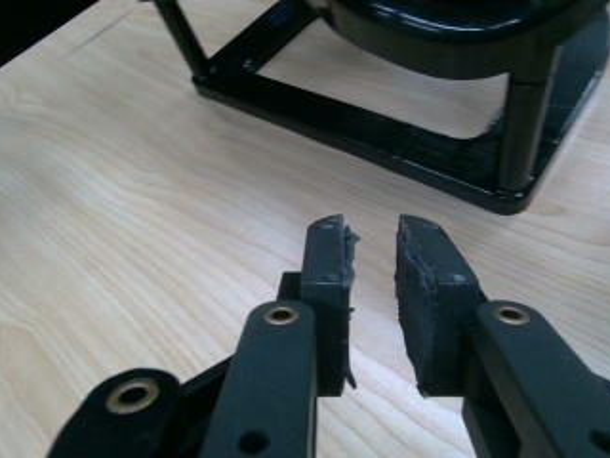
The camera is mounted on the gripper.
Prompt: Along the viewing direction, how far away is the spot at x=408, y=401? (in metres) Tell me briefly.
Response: Looking through the camera, the spot at x=408, y=401 is about 0.171 metres away.

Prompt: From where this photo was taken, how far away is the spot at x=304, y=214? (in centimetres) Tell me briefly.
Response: The spot at x=304, y=214 sits 24.2 centimetres from the camera.

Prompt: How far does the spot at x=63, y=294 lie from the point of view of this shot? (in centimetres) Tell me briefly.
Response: Looking through the camera, the spot at x=63, y=294 is about 26.0 centimetres away.

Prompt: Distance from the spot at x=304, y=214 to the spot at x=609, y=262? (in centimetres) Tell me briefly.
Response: The spot at x=609, y=262 and the spot at x=304, y=214 sit about 15.5 centimetres from each other.

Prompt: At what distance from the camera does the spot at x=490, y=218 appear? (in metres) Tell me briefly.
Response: The spot at x=490, y=218 appears at a camera distance of 0.206 metres.

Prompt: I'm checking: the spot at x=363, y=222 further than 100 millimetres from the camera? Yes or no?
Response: Yes

